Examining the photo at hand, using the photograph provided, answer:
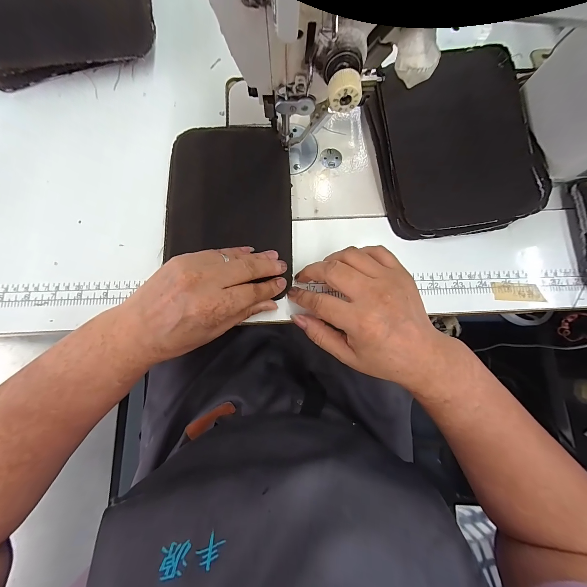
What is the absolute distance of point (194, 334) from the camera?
196mm

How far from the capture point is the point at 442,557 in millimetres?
171

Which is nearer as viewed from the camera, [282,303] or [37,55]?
[282,303]

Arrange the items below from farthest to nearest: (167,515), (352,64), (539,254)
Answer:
1. (539,254)
2. (167,515)
3. (352,64)

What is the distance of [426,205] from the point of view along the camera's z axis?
0.850 feet

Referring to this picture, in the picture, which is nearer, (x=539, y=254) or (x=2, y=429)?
(x=2, y=429)

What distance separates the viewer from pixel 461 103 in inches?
10.65

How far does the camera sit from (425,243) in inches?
10.45

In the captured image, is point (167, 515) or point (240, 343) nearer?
point (167, 515)

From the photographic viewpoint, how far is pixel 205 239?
0.258 m

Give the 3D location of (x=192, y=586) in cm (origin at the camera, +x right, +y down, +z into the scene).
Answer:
(-5.9, 17.1, 14.8)

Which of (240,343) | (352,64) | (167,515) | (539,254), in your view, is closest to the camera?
(352,64)

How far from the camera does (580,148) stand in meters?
0.238

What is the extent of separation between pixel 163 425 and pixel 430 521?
1.098 feet

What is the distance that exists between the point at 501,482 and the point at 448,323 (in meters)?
0.251

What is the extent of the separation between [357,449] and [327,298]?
166 mm

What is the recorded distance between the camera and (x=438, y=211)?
0.257 meters

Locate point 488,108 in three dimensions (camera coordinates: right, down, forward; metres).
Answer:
(0.207, -0.197, 0.271)

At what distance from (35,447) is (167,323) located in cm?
12.2

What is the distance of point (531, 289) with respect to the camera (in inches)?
10.26

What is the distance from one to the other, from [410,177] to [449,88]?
0.339 ft

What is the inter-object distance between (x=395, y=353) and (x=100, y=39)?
0.441 m

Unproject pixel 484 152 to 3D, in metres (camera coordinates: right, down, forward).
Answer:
(0.202, -0.149, 0.269)
